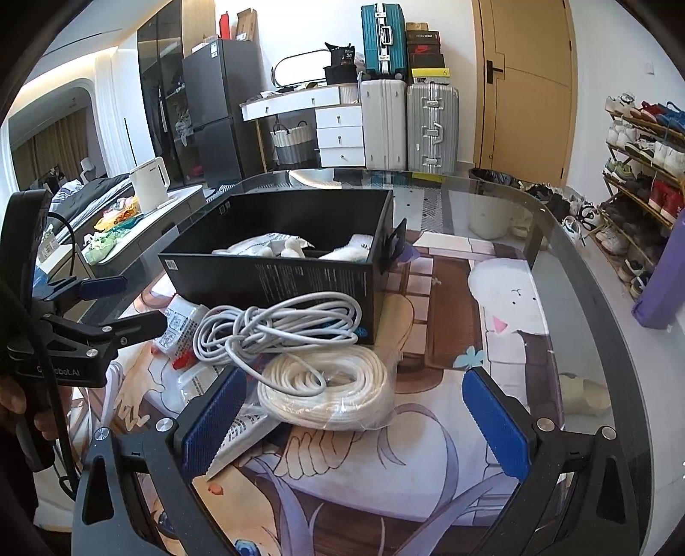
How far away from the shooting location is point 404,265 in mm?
258

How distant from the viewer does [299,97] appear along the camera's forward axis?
145.8 cm

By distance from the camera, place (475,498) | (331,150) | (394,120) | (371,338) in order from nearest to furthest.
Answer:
(475,498) < (371,338) < (394,120) < (331,150)

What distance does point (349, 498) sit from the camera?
11.0 cm

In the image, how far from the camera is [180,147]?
1.926 metres

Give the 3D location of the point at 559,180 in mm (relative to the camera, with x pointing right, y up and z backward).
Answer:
(1861, 1058, -1691)

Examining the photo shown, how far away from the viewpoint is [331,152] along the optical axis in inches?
68.65

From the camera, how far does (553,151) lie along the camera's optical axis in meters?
1.539

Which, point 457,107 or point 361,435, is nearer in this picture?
point 361,435

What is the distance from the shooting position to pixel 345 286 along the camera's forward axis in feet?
0.493

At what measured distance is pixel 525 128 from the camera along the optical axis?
4.975ft

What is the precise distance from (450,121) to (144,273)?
1.773 meters

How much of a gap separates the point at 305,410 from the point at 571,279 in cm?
31.3

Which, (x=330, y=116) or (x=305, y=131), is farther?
(x=305, y=131)

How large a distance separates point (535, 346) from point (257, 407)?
0.676 feet

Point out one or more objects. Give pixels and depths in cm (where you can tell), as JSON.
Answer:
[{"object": "shoe rack", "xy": [642, 163]}, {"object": "box", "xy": [278, 274], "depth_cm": 15.4}, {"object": "bagged white rope coil", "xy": [330, 391]}]

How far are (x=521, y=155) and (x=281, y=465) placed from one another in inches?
99.17

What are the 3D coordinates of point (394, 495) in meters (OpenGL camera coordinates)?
(0.021, -0.107, -0.110)
